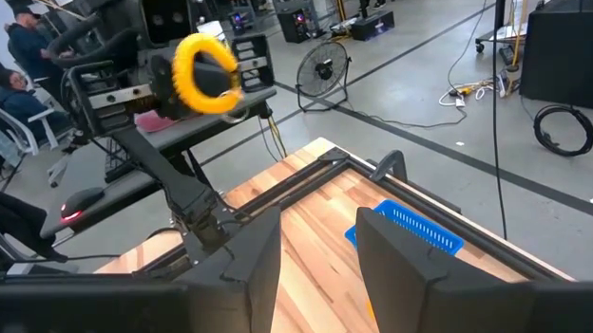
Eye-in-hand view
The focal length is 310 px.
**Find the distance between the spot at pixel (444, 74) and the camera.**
Looks like 282.9 cm.

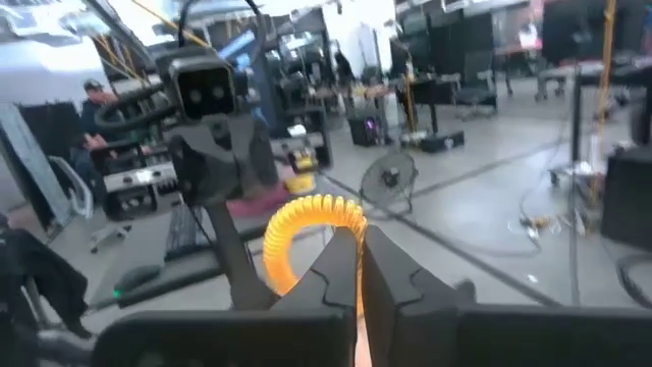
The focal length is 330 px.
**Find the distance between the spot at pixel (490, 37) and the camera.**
Looks like 533.6 cm.

